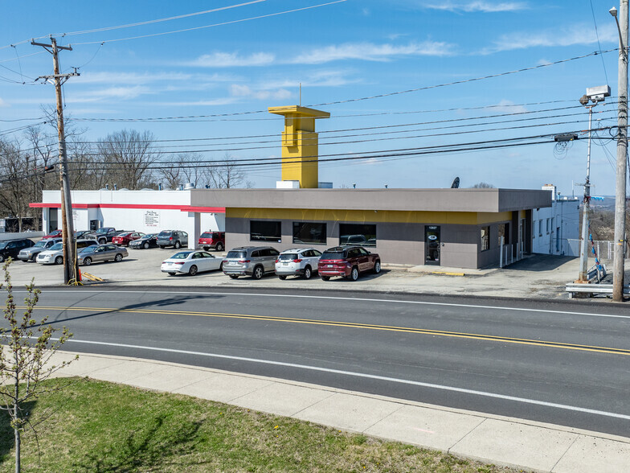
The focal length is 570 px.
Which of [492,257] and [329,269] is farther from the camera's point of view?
[492,257]

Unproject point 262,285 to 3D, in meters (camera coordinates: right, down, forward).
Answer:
(-2.50, 2.35, 27.01)

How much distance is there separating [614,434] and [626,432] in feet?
0.85

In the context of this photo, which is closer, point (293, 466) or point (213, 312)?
point (293, 466)

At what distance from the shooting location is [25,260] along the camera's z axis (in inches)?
1726

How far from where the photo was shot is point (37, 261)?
42.5 metres

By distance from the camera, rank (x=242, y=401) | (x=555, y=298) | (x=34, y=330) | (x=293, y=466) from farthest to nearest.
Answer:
(x=555, y=298)
(x=34, y=330)
(x=242, y=401)
(x=293, y=466)

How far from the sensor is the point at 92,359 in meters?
13.4

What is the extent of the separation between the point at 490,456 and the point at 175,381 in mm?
6366

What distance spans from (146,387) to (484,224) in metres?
24.6

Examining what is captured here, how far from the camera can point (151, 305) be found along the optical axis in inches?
870

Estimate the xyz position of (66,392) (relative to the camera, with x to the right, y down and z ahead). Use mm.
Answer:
(-4786, 2993, 10906)

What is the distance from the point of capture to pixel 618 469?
274 inches

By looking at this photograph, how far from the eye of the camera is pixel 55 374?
40.1ft

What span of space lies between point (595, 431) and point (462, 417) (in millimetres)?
1856

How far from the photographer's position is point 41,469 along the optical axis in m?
7.98

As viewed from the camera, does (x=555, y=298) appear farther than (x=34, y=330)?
Yes

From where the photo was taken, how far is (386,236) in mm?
33418

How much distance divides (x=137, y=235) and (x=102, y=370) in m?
42.2

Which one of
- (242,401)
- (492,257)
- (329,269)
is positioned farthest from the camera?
(492,257)

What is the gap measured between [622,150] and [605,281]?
7188 millimetres

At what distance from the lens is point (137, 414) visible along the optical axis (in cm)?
947

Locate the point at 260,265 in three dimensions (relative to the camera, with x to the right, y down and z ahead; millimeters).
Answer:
(-2926, 1583, 30676)
